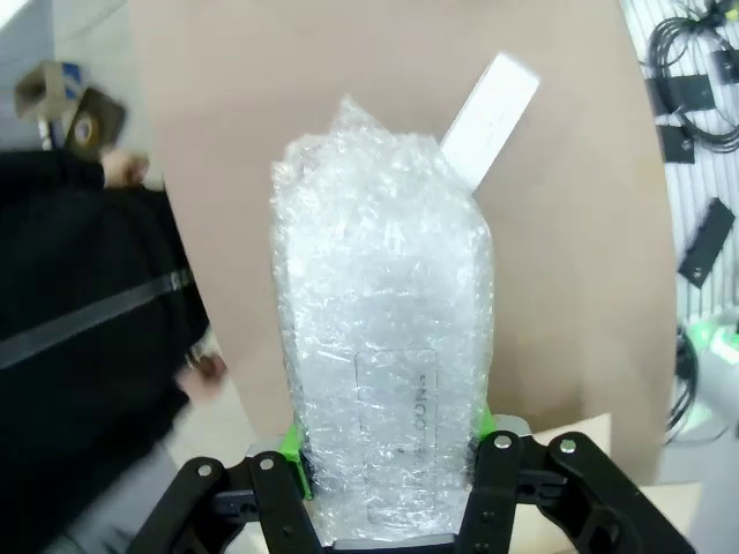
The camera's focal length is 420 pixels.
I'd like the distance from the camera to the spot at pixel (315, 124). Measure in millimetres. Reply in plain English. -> It's 438 millimetres away.
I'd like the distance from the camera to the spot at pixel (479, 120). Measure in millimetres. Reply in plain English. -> It's 353 millimetres away.
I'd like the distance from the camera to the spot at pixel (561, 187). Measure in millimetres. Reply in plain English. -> It's 425 millimetres away.
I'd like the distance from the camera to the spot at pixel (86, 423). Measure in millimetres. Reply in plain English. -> It's 382 millimetres away.
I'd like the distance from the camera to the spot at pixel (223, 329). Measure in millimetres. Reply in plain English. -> It's 516 millimetres away.
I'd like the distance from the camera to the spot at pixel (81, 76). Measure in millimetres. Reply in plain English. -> It's 1350 millimetres away.
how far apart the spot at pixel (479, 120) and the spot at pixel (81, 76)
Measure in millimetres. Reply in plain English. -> approx 1830 millimetres
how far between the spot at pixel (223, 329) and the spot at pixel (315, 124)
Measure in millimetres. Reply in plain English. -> Straight line: 280 millimetres.
